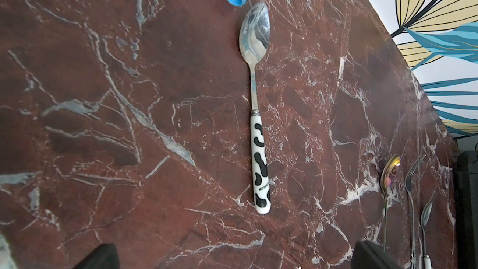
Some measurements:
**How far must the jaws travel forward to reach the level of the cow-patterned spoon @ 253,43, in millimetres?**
Approximately 171 mm.

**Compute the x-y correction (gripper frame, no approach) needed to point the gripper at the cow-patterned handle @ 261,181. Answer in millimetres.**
Right: 24 mm, down: 63 mm.

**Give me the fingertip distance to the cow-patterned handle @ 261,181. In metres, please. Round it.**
Roughly 0.13 m.

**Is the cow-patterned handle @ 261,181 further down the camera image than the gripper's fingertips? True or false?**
False.

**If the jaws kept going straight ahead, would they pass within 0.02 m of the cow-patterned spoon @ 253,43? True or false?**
False

